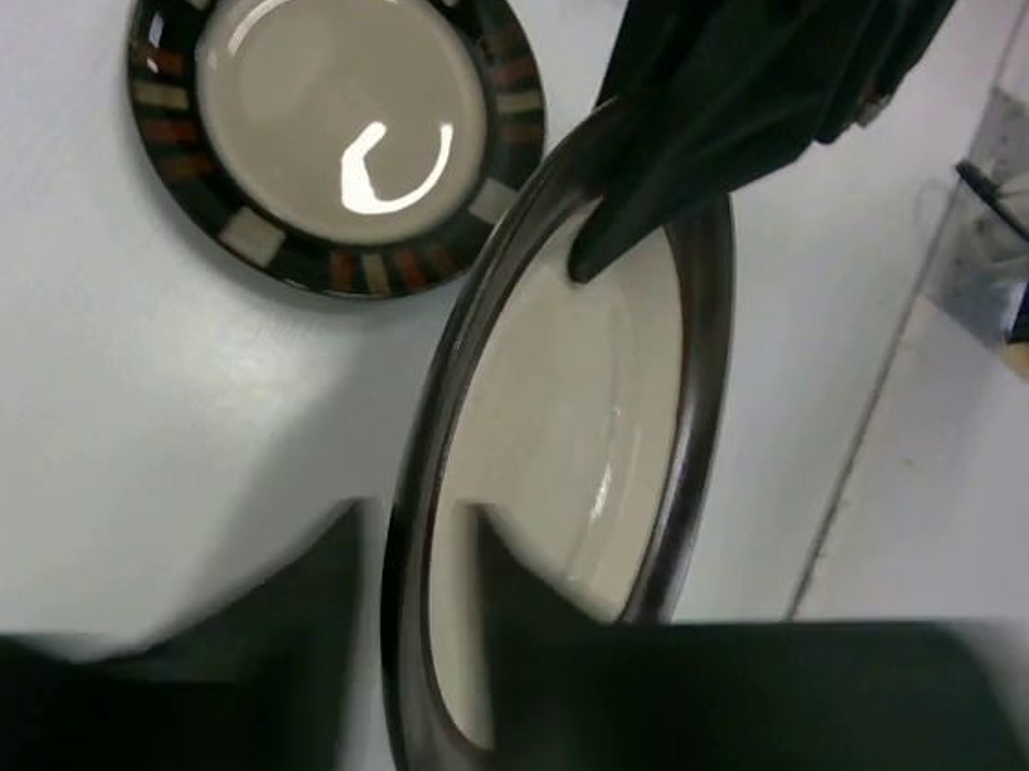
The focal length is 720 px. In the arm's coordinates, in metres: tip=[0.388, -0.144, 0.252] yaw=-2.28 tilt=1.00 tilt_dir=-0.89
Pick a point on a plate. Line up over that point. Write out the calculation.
Plate: at (350, 136)
Where the gripper would land: (415, 519)
Error right in the picture ~ 0.018 m, ignoring height (the point only appears left of the landing spot because of the viewpoint)
Error up in the picture ~ 0.204 m
Picture right, in the arm's axes = (cos(yaw), sin(yaw)) = (cos(-2.28), sin(-2.28)) = (-0.651, -0.759)
Picture up, in the arm's axes = (-sin(yaw), cos(yaw)) = (0.759, -0.651)
Move = error right * picture right + error up * picture up = 0.018 * (-0.651, -0.759) + 0.204 * (0.759, -0.651) = (0.143, -0.146) m
New position = tip + move = (0.388, -0.144) + (0.143, -0.146) = (0.531, -0.290) m
Length of the move = sqrt(0.143**2 + (-0.146)**2) = 0.204 m
Lined up before the move (within 0.02 m)? 0.204 >= 0.02, so no
